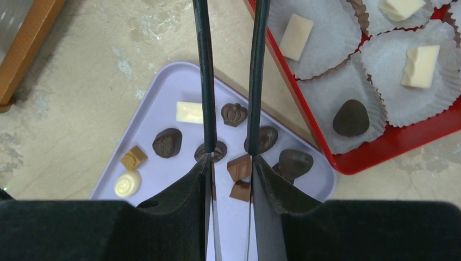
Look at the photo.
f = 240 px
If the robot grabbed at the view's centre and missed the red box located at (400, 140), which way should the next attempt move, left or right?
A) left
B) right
B)
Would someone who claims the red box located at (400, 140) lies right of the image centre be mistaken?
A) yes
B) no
B)
